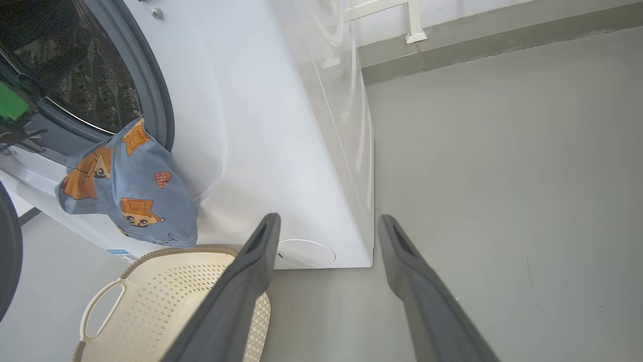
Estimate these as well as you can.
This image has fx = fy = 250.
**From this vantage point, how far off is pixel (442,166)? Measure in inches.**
Approx. 20.9 inches.

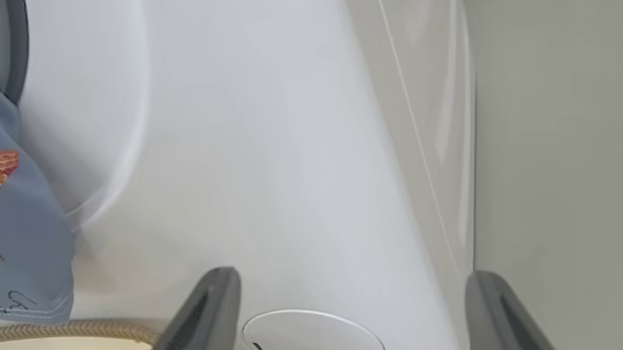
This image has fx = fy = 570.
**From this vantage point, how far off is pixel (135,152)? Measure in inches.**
Approx. 11.5 inches.

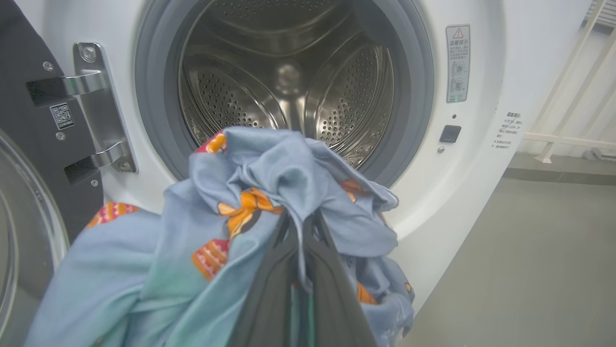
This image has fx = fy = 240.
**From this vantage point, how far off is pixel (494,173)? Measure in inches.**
Approx. 12.1 inches.

